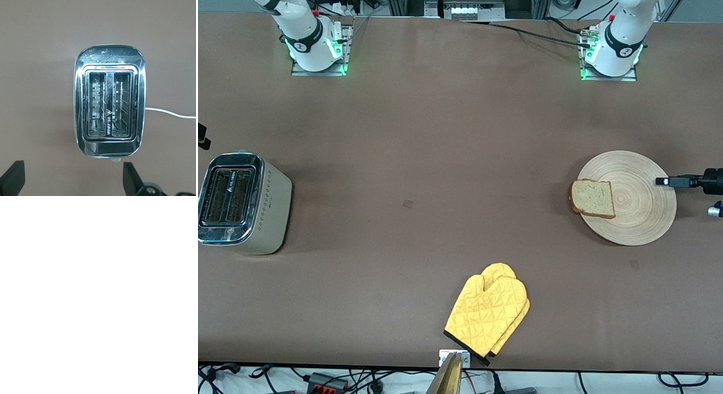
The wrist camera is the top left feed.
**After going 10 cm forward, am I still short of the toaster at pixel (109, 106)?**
yes

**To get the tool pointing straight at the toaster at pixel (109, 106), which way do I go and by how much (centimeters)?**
right by 6.2, then up by 3.2

